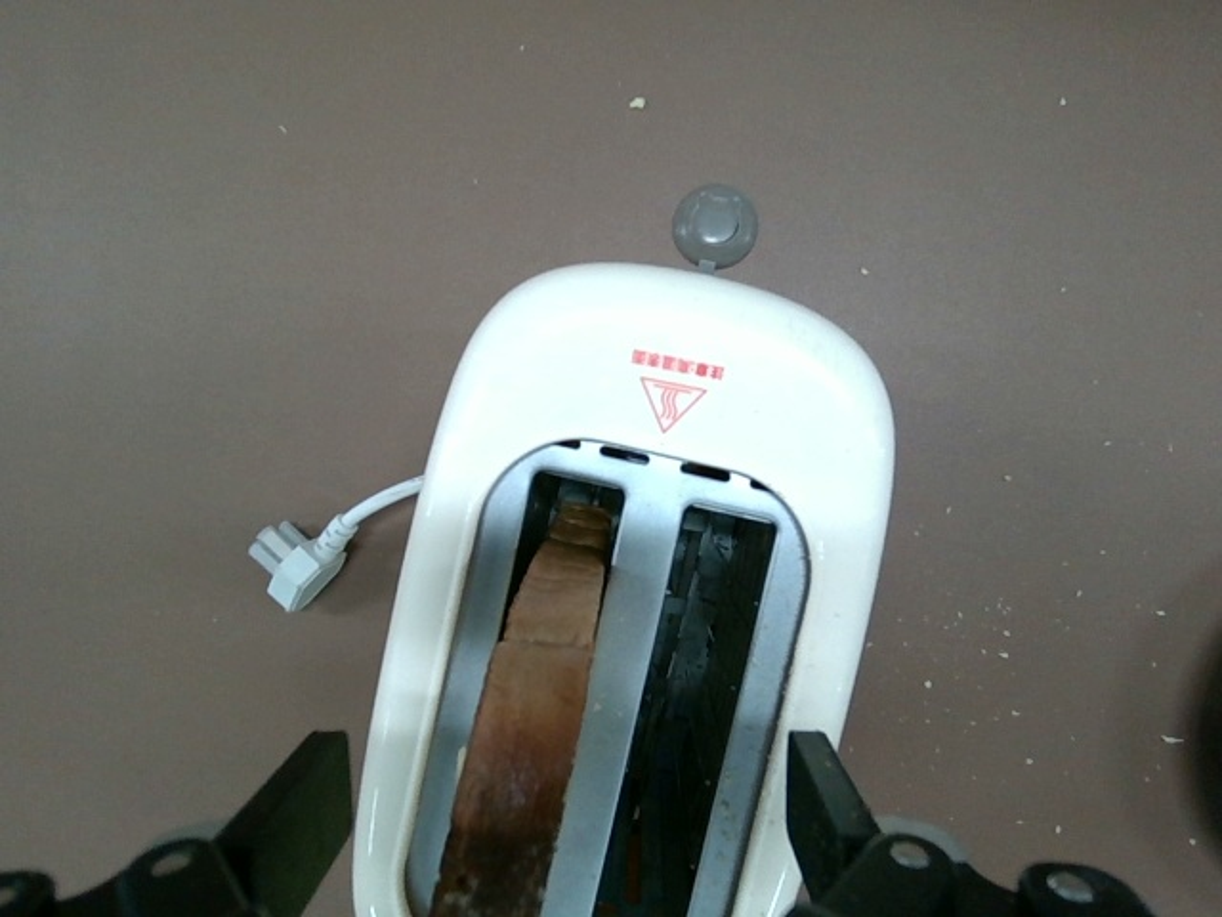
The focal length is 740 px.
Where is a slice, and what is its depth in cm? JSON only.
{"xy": [545, 709], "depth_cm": 13.3}
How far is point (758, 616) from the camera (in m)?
0.20
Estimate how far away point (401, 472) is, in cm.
36.0
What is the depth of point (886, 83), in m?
0.34
